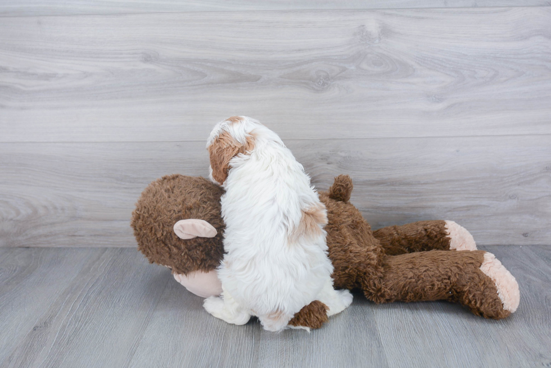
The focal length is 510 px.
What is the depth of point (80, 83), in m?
0.794
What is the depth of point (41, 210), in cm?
86.5
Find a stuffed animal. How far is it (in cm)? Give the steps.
Pixel: (350, 245)
Endpoints: (134, 219), (516, 284)
Span in the image = sqrt((516 - 134)**2 + (284 - 219)**2) = 387 px
Real span ~ 52.0 cm
Distance from the camera = focal length * real span / span in the image = 510 * 52.0 / 387 = 68.5 cm
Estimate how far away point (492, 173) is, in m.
0.808
